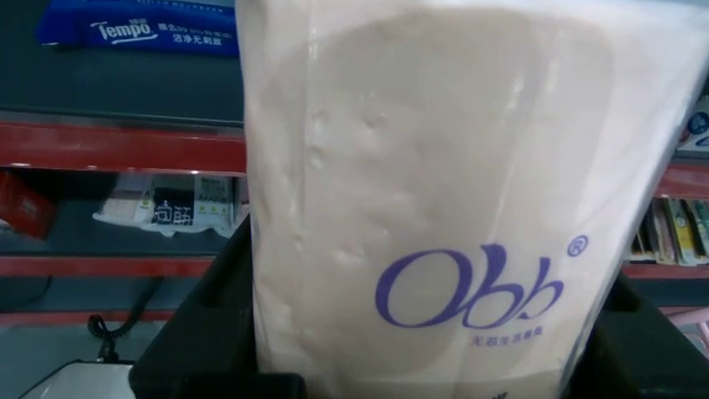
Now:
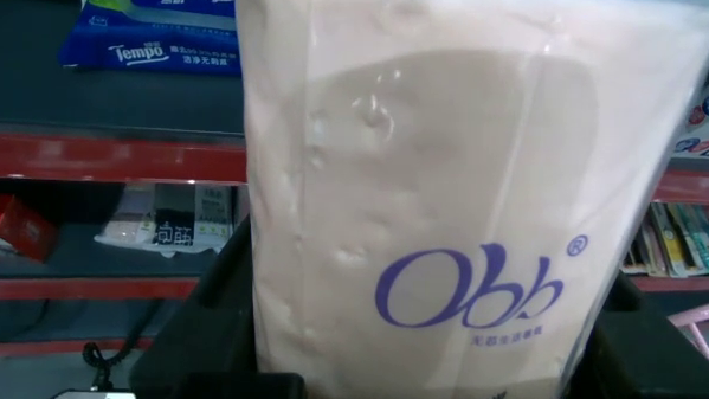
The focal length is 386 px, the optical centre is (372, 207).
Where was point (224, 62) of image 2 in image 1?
[218, 41]
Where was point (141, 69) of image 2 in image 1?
[128, 47]
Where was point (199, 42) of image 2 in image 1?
[190, 19]
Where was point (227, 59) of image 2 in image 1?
[221, 39]
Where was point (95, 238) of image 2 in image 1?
[93, 216]
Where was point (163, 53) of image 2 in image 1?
[151, 31]
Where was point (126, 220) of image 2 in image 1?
[124, 198]
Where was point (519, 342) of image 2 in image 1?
moved
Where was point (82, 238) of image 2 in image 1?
[80, 216]
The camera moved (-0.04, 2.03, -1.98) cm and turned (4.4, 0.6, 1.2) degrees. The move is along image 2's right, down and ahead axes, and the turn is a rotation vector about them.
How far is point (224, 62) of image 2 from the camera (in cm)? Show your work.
Same point in image 1: (218, 41)
Lens distortion: small
Without the rotation = (218, 41) rotated by (-4.4, -0.6, -1.2) degrees = (215, 78)
Parallax in y = 78 - 62 = 16 px
Pixels from centre = 78 - 207 = -129 px
Depth = (focal length × move down - pixels from centre × move ahead) / parallax = (386 × 2.03 - (-129) × (-1.98)) / 16 = (783.58 - 255.42) / 16 = 528.16 / 16 = 33.0 cm
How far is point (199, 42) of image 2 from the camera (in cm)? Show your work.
Same point in image 1: (190, 19)
Lens distortion: small
Without the rotation = (190, 19) rotated by (-4.4, -0.6, -1.2) degrees = (188, 57)
Parallax in y = 57 - 42 = 15 px
Pixels from centre = 57 - 207 = -150 px
Depth = (focal length × move down - pixels from centre × move ahead) / parallax = (386 × 2.03 - (-150) × (-1.98)) / 15 = (783.58 - 297) / 15 = 486.58 / 15 = 32.4 cm
